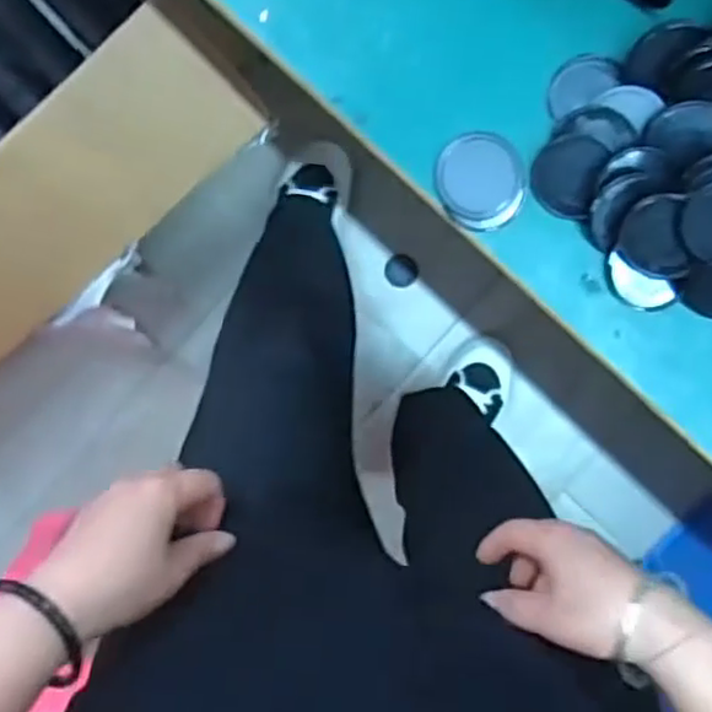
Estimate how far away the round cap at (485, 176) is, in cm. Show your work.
Opposite edges: (479, 132), (479, 233)
Real span ≈ 6.1 cm
Apparent span = 233 - 132 = 101 px
Focal length ≈ 800 px
Depth = focal length × real span / apparent span = 800 × 6.1 / 101 = 48.3 cm
